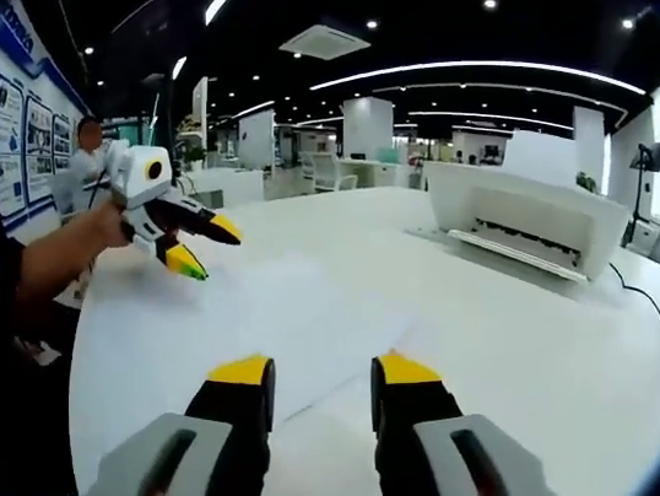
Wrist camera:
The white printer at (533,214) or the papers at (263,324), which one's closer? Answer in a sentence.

Depth-wise, of the papers at (263,324) and the white printer at (533,214), the nearer is the papers.

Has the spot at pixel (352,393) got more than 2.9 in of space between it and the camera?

yes

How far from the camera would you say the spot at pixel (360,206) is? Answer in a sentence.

Along the camera's viewing axis, the spot at pixel (360,206) is 72.8 cm out.

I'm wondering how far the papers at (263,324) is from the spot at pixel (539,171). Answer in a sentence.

Measured in 3D, the distance from the spot at pixel (539,171) to the papers at (263,324) is 71.7 cm.

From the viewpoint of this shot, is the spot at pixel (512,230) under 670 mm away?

yes

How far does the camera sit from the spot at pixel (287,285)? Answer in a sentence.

From the viewpoint of this photo, the spot at pixel (287,285) is 31.3 cm away.

